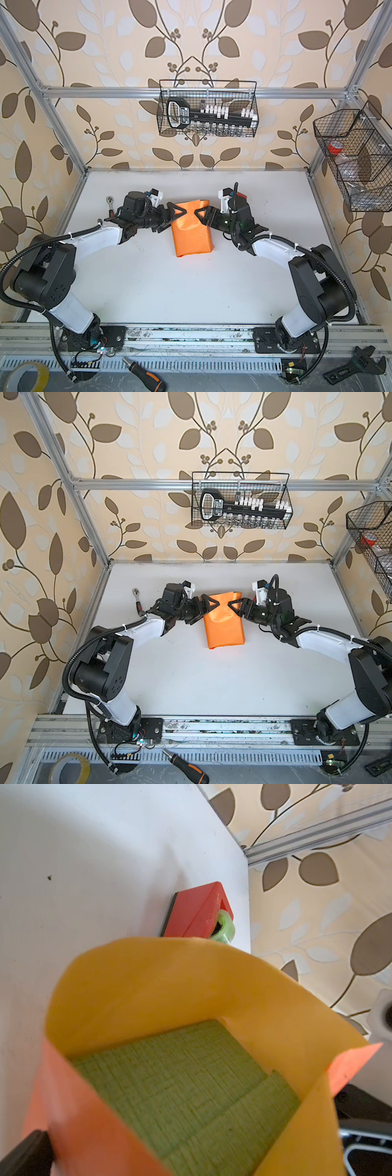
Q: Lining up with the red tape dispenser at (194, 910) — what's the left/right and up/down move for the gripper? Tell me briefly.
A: Approximately 1.5 inches right and 1.7 inches up.
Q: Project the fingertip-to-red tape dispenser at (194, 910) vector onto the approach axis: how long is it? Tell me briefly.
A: Approx. 10.2 inches.
